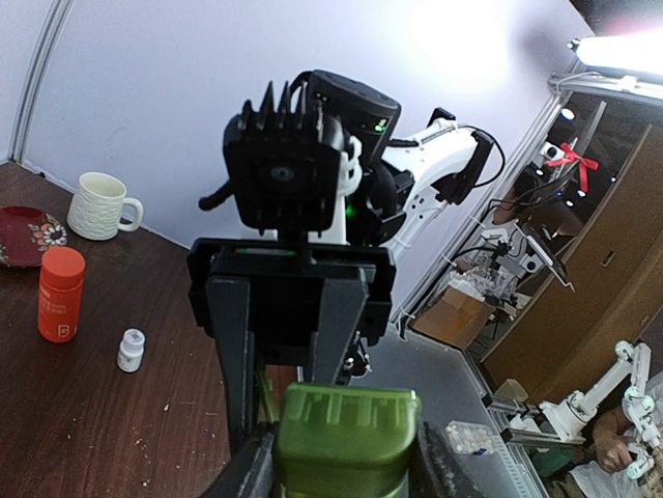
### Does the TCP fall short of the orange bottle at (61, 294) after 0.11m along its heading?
yep

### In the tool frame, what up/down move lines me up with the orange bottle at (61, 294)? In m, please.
0.065 down

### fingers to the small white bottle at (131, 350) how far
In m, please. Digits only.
0.350

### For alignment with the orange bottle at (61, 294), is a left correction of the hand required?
yep

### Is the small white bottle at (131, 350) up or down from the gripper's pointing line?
down

